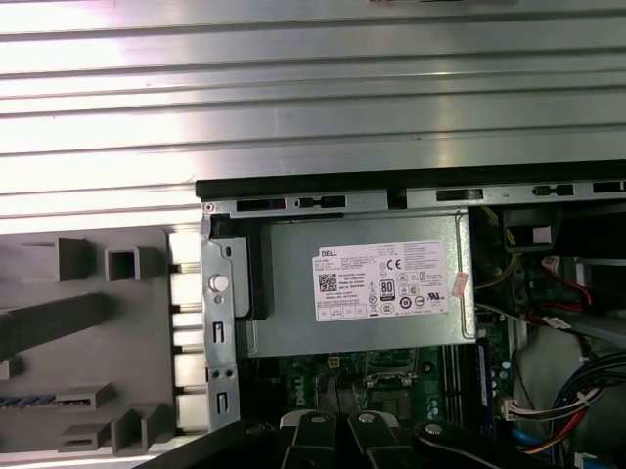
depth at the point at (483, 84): 394 mm
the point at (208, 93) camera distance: 388 mm
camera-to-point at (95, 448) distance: 345 mm
